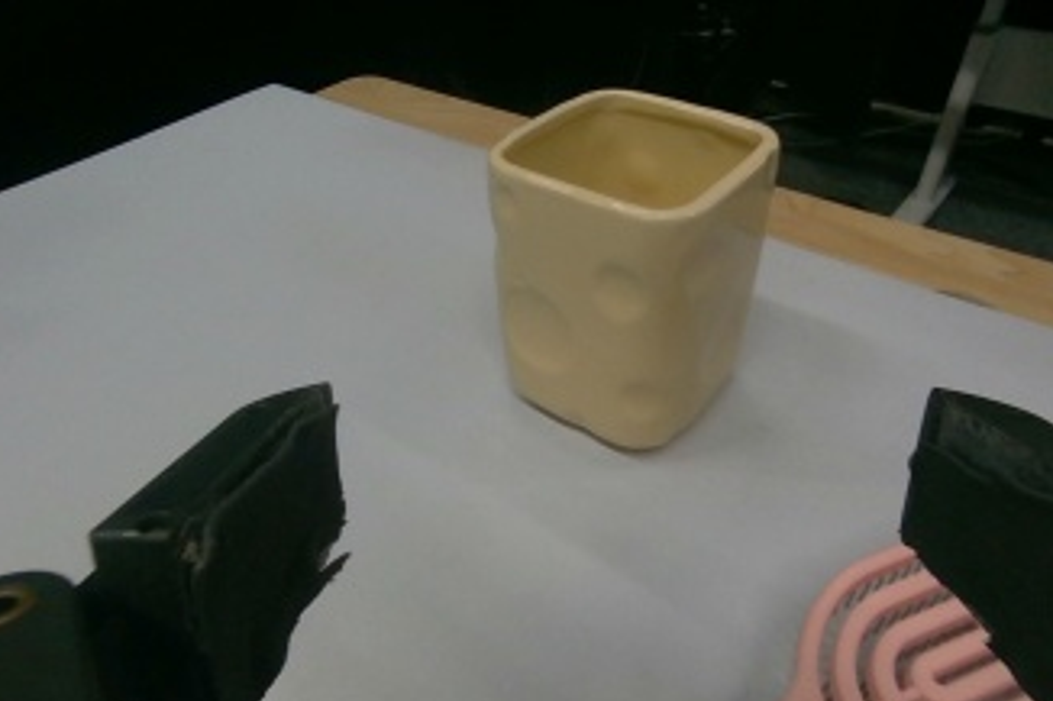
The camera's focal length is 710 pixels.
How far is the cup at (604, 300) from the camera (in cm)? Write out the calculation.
Actual size ≈ 12.9 cm
Opposite edges: (579, 425), (647, 96)
Size in the image = √((647 − 579)² + (425 − 96)²) = 336 px
Depth = focal length × actual size / size in the image = 710 × 12.9 / 336 = 27.3 cm
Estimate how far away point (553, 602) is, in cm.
23.8
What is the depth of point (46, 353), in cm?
34.1
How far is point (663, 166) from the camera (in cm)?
28.0
